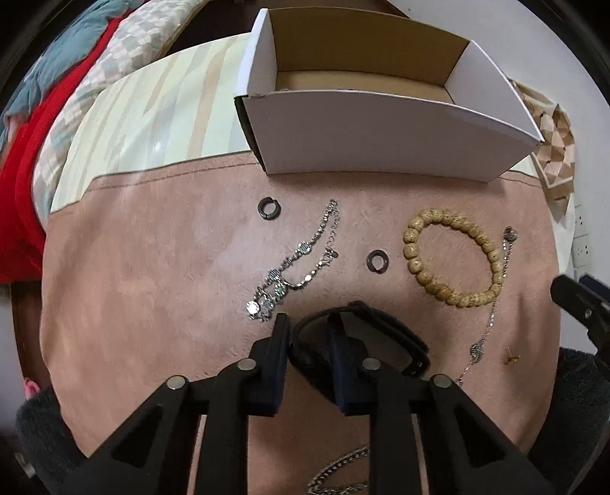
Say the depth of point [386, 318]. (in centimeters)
Roughly 12.4 centimeters from the viewpoint.
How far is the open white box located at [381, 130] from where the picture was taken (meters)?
Around 0.101 meters.
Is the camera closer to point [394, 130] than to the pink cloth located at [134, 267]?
yes
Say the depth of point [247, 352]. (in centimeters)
Maybe 12.7 centimeters.
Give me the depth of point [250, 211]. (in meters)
Point [250, 211] sits about 0.141 meters away.
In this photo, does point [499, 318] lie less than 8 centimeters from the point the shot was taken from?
no
